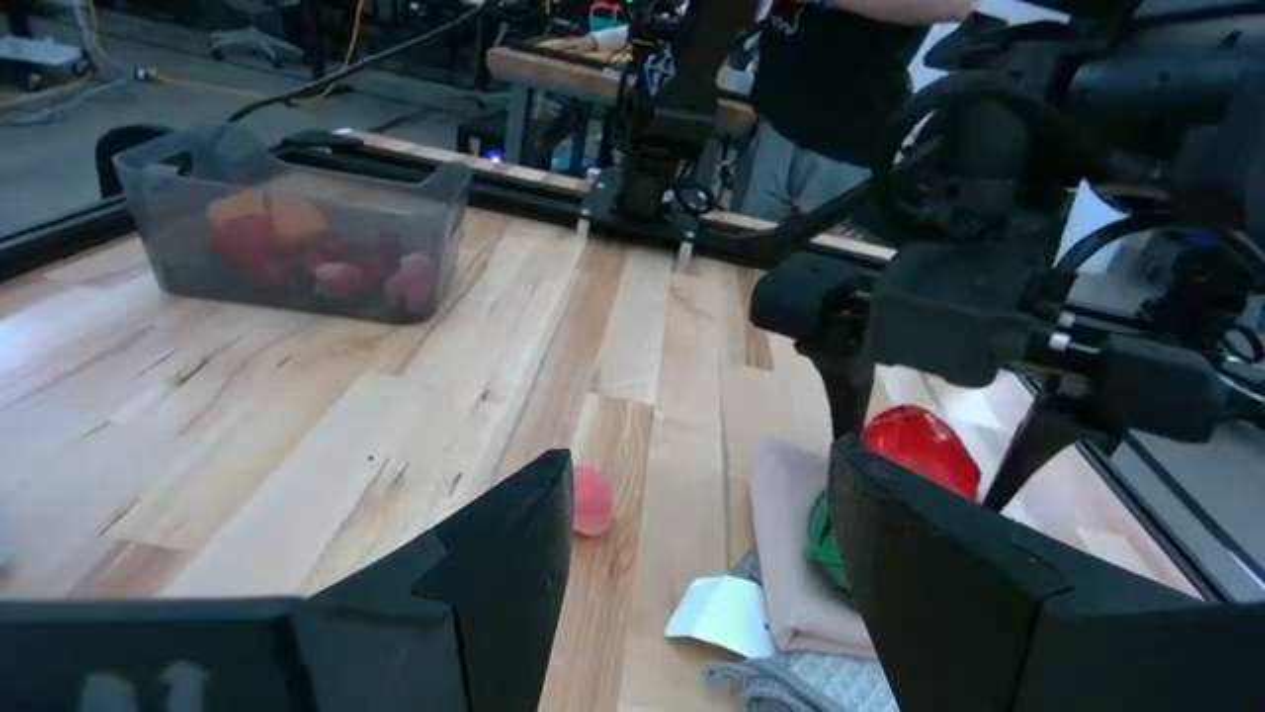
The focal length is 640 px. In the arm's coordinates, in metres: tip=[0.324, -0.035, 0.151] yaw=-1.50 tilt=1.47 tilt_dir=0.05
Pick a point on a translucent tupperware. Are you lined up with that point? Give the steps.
Translucent tupperware: pixel (269, 234)
Going straight down, the gripper lands: below the picture
Gap right in the picture ~ -0.226 m
Gap up in the picture ~ 0.300 m
Picture right, in the arm's axes = (cos(yaw), sin(yaw)) = (cos(-1.50), sin(-1.50)) = (0.071, -0.997)
Picture up, in the arm's axes = (-sin(yaw), cos(yaw)) = (0.997, 0.071)
Move = gap right * picture right + gap up * picture up = -0.226 * (0.071, -0.997) + 0.300 * (0.997, 0.071) = (0.283, 0.247) m
Target = tip + move = (0.324, -0.035) + (0.283, 0.247) = (0.607, 0.212) m
Length of the move = sqrt(0.283**2 + 0.247**2) = 0.376 m
Lined up (within 0.02 m)? 0.376 >= 0.02, so no
